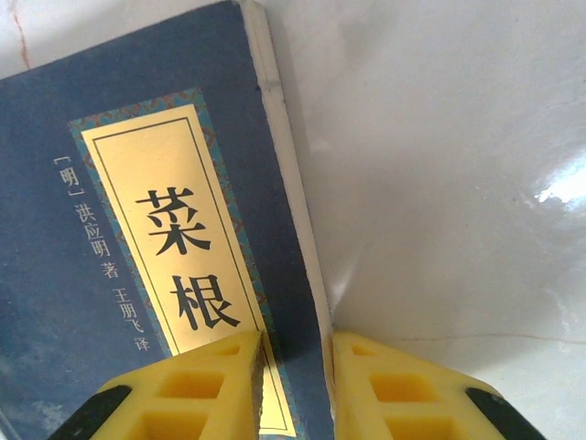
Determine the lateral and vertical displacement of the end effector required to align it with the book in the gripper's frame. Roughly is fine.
Adjust 3 centimeters to the left and 3 centimeters up.
